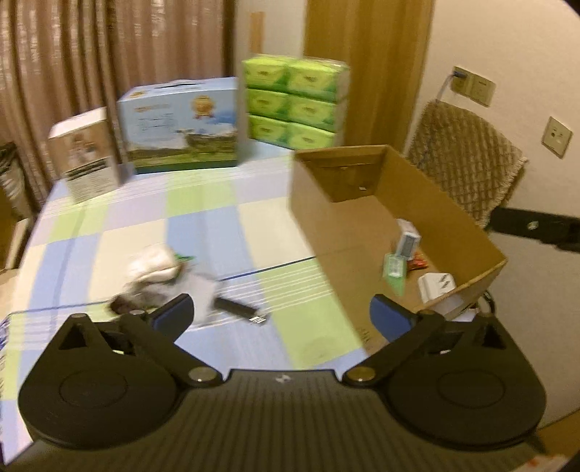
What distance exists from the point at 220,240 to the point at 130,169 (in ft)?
1.269

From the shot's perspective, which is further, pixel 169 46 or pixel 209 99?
pixel 169 46

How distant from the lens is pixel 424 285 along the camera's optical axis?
0.400 meters

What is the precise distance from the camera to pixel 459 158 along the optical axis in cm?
72.6

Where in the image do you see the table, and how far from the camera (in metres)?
(254,224), 0.515 metres

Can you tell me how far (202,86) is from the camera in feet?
1.768

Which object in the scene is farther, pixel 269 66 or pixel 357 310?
pixel 269 66

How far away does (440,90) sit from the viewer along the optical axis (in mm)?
769

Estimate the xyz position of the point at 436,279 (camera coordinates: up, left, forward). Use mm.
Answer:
(-79, -252, 392)

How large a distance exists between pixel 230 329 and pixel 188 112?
1.525 ft

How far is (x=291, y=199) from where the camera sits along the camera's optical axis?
52.2 centimetres

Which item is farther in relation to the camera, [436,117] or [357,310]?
[436,117]

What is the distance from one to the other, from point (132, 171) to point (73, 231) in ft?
0.797

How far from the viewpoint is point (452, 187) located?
0.773 meters

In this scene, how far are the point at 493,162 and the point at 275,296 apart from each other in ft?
2.408

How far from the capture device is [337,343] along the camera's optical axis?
13.72 inches

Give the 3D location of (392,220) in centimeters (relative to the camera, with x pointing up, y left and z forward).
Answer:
(2.4, -23.5, 54.9)

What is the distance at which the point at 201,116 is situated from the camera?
55.7cm
